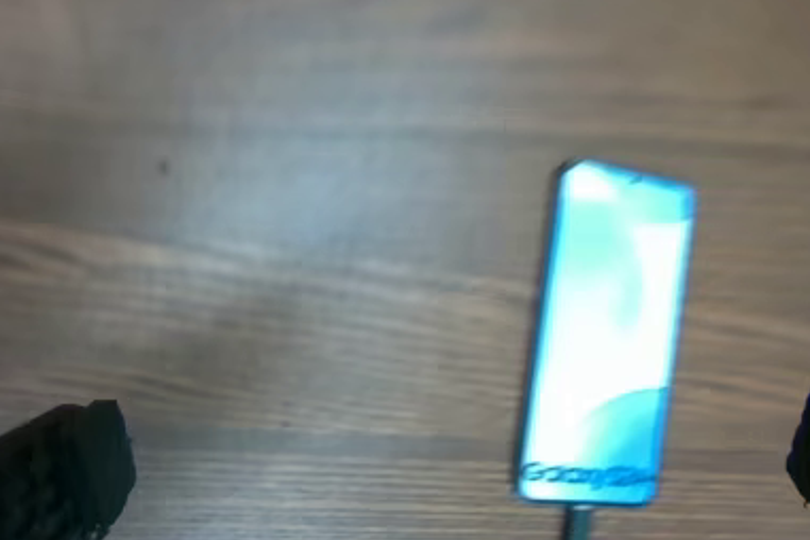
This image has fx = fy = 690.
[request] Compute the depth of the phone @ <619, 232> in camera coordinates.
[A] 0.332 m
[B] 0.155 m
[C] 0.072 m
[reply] A
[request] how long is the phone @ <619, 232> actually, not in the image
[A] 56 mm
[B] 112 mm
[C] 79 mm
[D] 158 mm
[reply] D
